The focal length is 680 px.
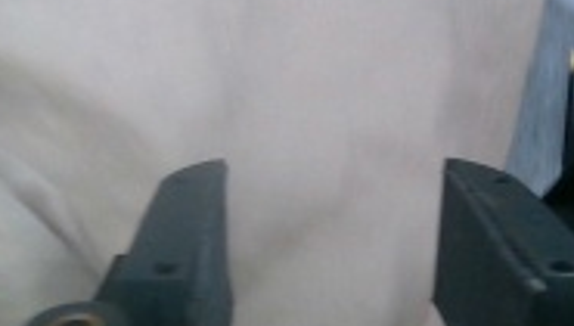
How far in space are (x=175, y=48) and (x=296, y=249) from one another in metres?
0.062

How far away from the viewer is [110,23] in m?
0.171

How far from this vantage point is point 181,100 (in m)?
0.174

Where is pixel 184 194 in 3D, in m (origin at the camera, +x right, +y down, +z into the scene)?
(-0.015, 0.004, 0.096)

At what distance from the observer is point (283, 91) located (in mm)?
193

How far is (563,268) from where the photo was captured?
75 mm

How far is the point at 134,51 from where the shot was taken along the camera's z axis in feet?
0.562

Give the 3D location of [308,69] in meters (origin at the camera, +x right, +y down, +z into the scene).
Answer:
(0.006, -0.027, 0.200)

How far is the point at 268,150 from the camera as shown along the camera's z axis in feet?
0.599

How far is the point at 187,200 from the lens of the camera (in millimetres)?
94

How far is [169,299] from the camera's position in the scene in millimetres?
74

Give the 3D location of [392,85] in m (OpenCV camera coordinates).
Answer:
(0.033, -0.024, 0.211)

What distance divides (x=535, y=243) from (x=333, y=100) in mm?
124

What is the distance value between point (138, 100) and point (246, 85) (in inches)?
1.32

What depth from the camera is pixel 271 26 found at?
200 mm
